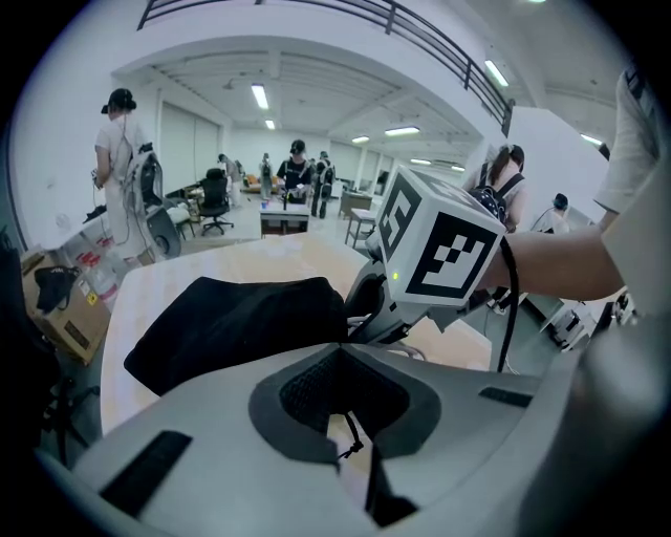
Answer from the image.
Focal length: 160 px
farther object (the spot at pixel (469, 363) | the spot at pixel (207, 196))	spot at pixel (207, 196)
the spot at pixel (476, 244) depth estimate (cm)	7.7
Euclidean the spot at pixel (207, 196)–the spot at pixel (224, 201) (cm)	36.1
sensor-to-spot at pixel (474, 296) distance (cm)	14.2
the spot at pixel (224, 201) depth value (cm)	261.0
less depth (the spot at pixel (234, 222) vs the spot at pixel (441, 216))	spot at pixel (441, 216)
